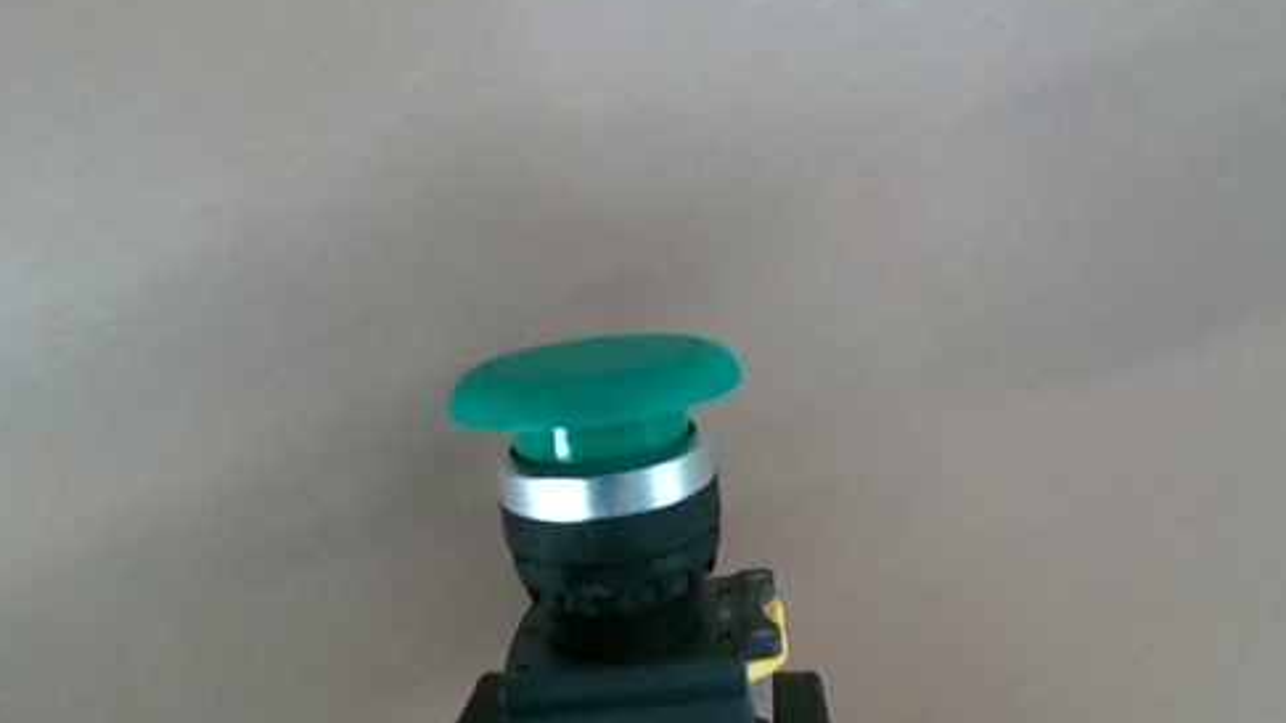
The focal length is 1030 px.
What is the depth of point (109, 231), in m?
0.270
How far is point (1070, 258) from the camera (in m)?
0.279
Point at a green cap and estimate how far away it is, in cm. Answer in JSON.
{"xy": [591, 385], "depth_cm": 13.1}
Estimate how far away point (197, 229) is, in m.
0.270
